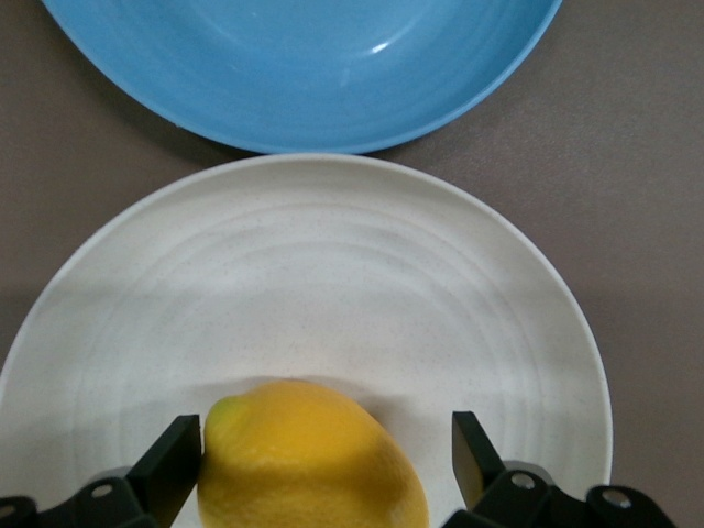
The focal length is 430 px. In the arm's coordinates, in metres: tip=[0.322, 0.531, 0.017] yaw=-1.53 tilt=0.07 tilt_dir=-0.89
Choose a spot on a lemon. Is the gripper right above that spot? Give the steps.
Lemon: pixel (309, 457)
Going straight down, the gripper lands at: (326, 420)
Gap right in the image ≈ -0.005 m
Gap up in the image ≈ 0.005 m, ignoring height (the point only appears below the landing spot because of the viewpoint)
Image right, in the arm's axes = (cos(yaw), sin(yaw)) = (cos(-1.53), sin(-1.53)) = (0.041, -0.999)
Image up, in the arm's axes = (-sin(yaw), cos(yaw)) = (0.999, 0.041)
Move = gap right × image right + gap up × image up = -0.005 × (0.041, -0.999) + 0.005 × (0.999, 0.041) = (0.005, 0.005) m
New position = tip + move = (0.322, 0.531) + (0.005, 0.005) = (0.327, 0.536) m
Length of the move = √(0.005² + 0.005²) = 0.007 m
Lined up (within 0.02 m)? 0.007 < 0.02, so yes
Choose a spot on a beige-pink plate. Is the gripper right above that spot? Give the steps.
Beige-pink plate: pixel (329, 264)
Going straight down, the gripper lands at: (326, 420)
Gap right in the image ≈ 0.001 m
Gap up in the image ≈ 0.059 m
Image right, in the arm's axes = (cos(yaw), sin(yaw)) = (cos(-1.53), sin(-1.53)) = (0.041, -0.999)
Image up, in the arm's axes = (-sin(yaw), cos(yaw)) = (0.999, 0.041)
Move = gap right × image right + gap up × image up = 0.001 × (0.041, -0.999) + 0.059 × (0.999, 0.041) = (0.059, 0.001) m
New position = tip + move = (0.322, 0.531) + (0.059, 0.001) = (0.381, 0.532) m
Length of the move = √(0.059² + 0.001²) = 0.059 m
Lined up (within 0.02 m)? 0.059 ≥ 0.02, so no
